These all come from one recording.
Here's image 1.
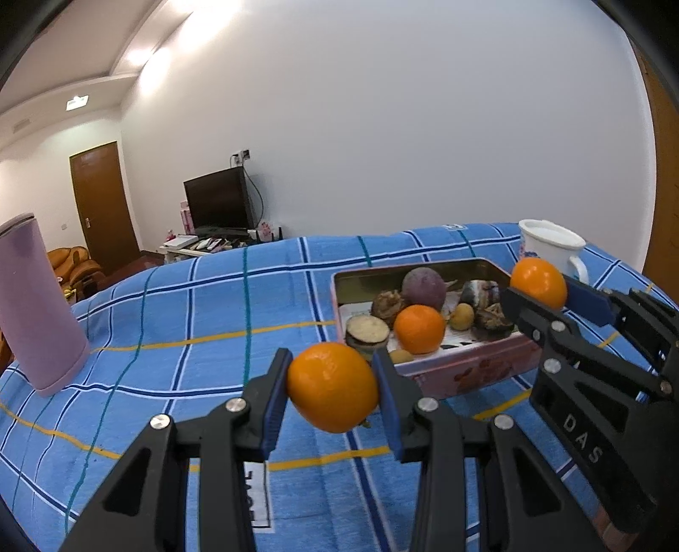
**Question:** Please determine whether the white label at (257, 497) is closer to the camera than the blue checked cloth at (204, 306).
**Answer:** Yes.

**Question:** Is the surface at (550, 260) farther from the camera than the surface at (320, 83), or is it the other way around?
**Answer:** surface at (320, 83)

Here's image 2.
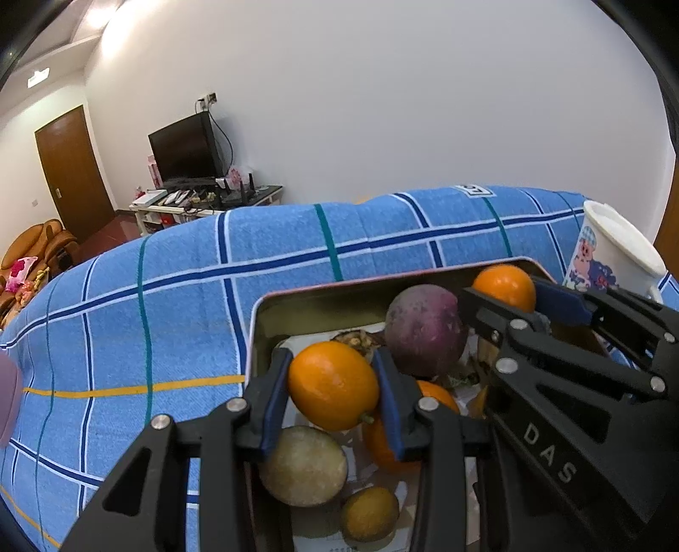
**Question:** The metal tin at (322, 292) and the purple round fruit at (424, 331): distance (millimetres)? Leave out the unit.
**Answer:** 60

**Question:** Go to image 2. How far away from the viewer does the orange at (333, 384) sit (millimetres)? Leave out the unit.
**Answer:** 91

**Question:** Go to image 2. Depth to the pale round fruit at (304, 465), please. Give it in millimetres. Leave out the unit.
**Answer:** 85

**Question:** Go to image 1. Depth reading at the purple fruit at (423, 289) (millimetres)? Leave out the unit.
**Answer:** 251

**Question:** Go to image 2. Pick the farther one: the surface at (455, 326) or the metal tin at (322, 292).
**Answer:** metal tin at (322, 292)

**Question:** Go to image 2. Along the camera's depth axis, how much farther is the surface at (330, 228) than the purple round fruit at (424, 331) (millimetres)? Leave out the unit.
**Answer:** 63

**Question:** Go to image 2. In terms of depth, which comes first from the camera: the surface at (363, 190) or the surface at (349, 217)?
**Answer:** surface at (349, 217)

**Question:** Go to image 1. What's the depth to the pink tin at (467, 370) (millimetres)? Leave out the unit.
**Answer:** 165

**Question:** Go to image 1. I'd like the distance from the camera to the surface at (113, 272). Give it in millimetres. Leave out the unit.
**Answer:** 2985

